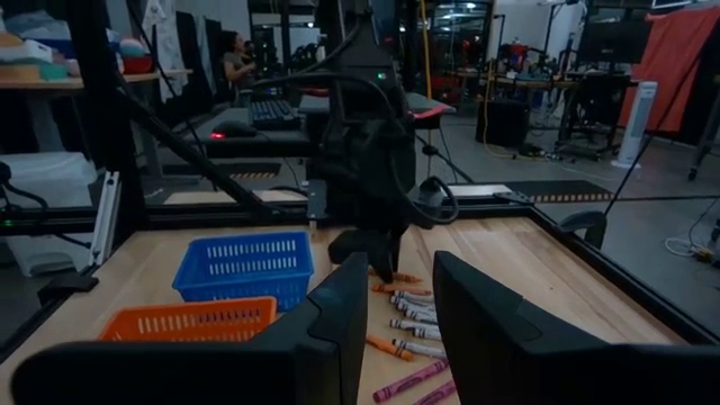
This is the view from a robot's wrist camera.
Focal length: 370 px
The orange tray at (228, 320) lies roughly 0.32 metres from the fingertips.
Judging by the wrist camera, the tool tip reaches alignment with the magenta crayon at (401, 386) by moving down.
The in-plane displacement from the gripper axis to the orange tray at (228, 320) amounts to 0.15 metres to the left and 0.19 metres down.
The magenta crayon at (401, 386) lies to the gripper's right.
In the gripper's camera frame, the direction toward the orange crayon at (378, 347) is down.
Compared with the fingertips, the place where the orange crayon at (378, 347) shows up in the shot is lower.
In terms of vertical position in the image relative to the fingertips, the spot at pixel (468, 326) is further down.
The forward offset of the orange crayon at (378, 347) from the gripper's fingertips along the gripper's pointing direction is 0.21 metres.
